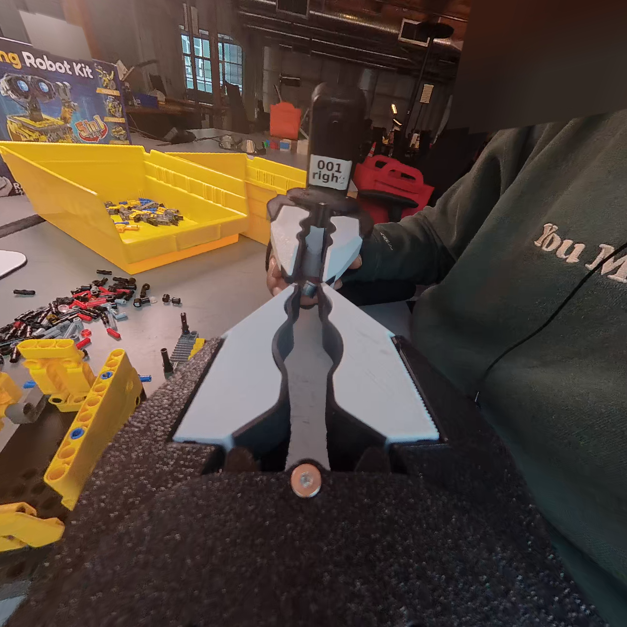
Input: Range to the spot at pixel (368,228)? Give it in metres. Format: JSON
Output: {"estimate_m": 0.216}
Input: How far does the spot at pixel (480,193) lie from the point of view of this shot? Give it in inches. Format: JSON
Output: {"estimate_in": 12.6}
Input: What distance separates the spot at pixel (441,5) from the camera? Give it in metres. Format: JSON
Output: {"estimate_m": 4.308}
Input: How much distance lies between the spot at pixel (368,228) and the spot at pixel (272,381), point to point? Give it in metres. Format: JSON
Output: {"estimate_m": 0.174}
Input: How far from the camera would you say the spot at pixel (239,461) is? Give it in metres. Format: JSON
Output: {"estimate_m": 0.058}
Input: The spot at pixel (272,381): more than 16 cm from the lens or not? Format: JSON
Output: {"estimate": false}
